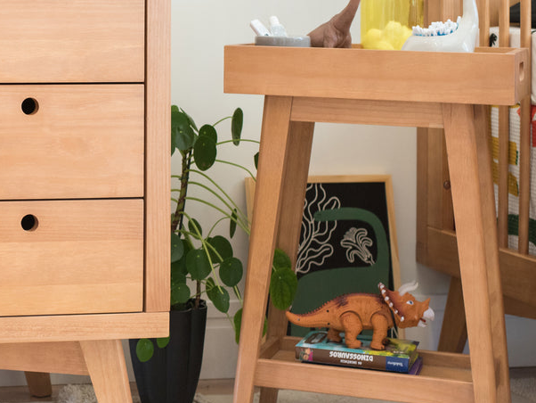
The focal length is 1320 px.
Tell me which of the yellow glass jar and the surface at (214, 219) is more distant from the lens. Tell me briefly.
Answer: The surface at (214, 219) sits farther back.
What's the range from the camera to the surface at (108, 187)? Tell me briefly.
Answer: Its depth is about 1.9 m.
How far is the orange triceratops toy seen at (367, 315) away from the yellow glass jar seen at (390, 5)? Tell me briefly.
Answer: I'd say 0.5 m.
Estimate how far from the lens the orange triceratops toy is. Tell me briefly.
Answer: About 2.1 m from the camera.
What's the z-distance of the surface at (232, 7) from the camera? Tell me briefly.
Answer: Around 2.4 m.
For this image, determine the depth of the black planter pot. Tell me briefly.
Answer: Roughly 2.2 m.
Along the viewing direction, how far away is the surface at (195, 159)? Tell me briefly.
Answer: 2.2 m or so.
